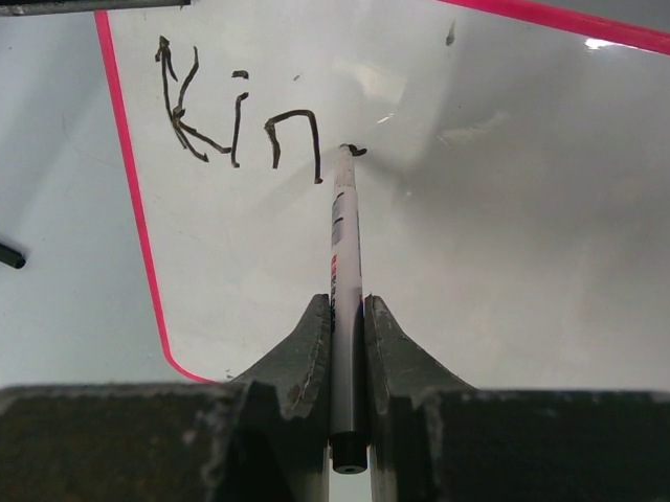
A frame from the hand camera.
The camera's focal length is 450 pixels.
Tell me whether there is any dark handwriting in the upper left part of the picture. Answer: Yes, there are dark handwritten letters there.
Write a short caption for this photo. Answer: A gripper uses a marker to write letters on a white board with a pink border.
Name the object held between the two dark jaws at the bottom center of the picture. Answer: A white marker
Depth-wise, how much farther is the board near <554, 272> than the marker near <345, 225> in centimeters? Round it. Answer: 4
